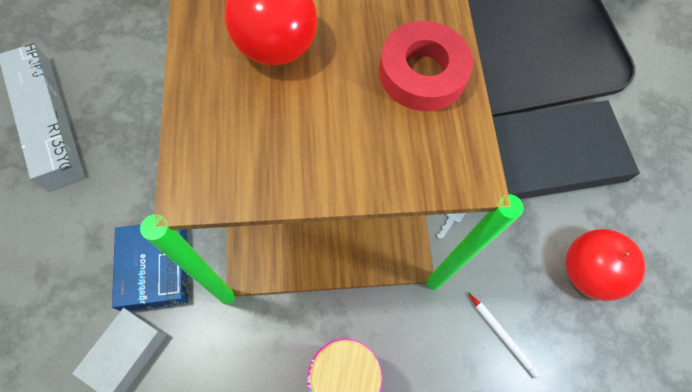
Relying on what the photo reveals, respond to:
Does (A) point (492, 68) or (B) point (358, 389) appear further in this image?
(A) point (492, 68)

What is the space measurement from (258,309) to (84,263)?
212mm

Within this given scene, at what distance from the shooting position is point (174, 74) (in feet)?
1.213

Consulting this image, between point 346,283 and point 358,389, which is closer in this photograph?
point 358,389

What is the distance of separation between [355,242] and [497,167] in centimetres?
26.9

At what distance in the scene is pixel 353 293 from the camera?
578 mm

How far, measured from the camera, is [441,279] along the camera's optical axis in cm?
53.0

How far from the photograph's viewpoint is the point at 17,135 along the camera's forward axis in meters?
0.635

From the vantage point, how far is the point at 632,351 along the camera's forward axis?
0.566m

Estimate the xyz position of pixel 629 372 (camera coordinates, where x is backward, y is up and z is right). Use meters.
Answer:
(-0.558, -0.200, 0.321)

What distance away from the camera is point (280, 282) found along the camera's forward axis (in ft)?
1.874

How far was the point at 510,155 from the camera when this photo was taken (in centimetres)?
62.1

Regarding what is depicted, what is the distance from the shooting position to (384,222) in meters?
0.603

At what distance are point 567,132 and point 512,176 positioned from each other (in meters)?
0.103

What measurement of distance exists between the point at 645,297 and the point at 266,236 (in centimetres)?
45.9

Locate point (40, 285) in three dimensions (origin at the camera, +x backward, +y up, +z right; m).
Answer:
(-0.568, -0.103, -0.347)

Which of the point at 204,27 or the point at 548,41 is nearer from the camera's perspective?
the point at 204,27
